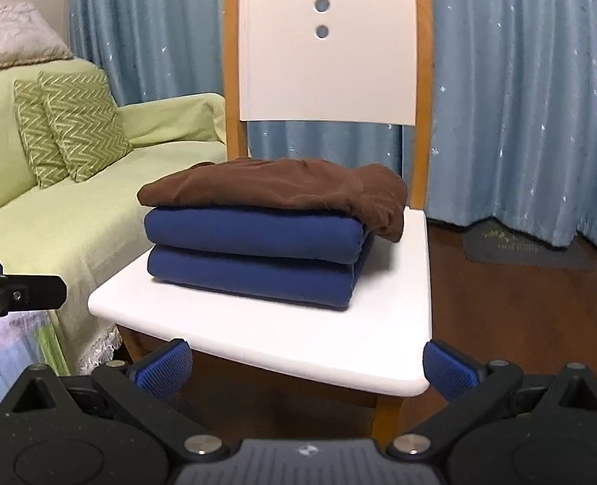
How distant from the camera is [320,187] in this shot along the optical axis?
0.32m

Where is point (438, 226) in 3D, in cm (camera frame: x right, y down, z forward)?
(54.6, -6.4, 131.5)

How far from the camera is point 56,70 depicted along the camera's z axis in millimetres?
786

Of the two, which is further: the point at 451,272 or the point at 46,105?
the point at 451,272

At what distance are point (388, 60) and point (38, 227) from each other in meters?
0.73

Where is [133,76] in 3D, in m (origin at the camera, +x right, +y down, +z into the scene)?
(-0.678, -0.682, 1.228)

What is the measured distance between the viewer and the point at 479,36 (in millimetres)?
924

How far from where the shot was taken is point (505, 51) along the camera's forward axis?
0.94 meters

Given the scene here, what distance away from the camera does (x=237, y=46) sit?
1.761 feet

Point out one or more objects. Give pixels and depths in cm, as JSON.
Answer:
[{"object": "green sofa", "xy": [30, 216], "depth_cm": 65.7}, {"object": "white chair seat", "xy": [240, 331], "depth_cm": 30.9}, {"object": "floor", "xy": [556, 331], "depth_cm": 77.0}, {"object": "brown garment", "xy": [278, 187], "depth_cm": 30.9}]

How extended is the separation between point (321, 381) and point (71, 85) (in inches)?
40.88

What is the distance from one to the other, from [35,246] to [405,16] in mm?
731

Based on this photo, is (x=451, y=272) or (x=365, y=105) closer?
(x=365, y=105)

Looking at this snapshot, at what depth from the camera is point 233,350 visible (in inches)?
11.60

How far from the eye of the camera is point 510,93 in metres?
0.99

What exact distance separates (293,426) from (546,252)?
3.652ft

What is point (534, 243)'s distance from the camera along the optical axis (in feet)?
3.83

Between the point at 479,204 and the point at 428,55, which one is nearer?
the point at 428,55
